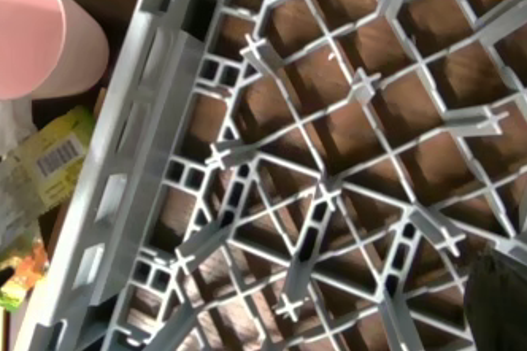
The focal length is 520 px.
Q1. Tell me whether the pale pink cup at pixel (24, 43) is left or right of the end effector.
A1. left

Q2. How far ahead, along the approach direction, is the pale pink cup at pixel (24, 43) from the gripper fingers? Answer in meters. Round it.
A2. 0.23

